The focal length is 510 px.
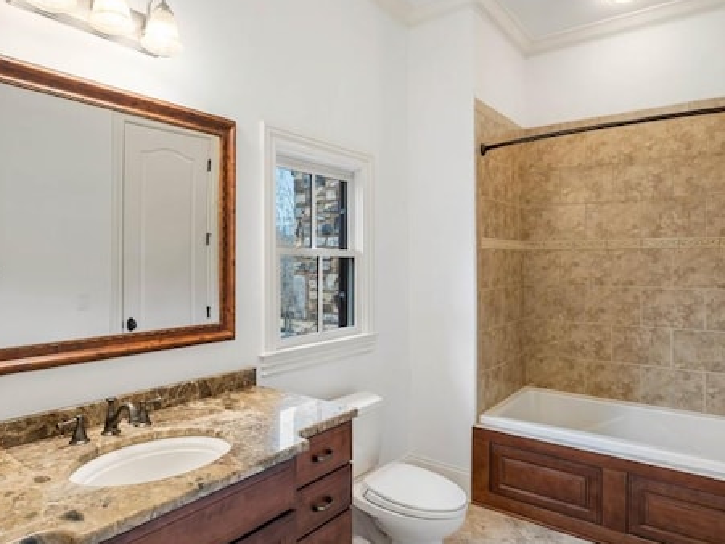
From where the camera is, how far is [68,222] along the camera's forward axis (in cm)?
153

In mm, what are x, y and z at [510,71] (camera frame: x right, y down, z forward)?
(958, -1306, 3335)

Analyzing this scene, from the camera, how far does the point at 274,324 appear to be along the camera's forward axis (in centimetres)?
220

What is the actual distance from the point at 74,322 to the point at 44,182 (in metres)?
0.43

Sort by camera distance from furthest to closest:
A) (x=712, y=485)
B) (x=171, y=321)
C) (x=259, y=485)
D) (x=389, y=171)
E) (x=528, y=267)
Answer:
1. (x=528, y=267)
2. (x=389, y=171)
3. (x=712, y=485)
4. (x=171, y=321)
5. (x=259, y=485)

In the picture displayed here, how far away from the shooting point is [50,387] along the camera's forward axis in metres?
1.48

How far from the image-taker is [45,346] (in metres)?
1.47

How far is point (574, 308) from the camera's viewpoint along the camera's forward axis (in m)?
3.44

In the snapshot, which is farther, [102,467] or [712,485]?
[712,485]

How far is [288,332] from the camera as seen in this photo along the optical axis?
2405 mm

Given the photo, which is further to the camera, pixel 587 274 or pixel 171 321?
pixel 587 274

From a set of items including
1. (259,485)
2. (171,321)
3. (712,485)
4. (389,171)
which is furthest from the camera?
(389,171)

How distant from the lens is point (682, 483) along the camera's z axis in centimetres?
238

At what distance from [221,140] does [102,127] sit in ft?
1.49

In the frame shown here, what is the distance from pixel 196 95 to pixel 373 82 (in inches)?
47.6

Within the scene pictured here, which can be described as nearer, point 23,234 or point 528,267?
point 23,234

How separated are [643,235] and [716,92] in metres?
0.89

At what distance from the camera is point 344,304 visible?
277 cm

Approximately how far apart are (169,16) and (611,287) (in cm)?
293

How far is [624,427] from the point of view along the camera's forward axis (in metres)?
3.23

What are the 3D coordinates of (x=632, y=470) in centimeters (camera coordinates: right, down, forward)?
(127, 93, 248)

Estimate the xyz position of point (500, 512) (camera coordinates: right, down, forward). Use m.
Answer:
(0.74, 1.30, 2.82)

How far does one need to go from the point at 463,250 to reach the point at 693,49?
1.82 m
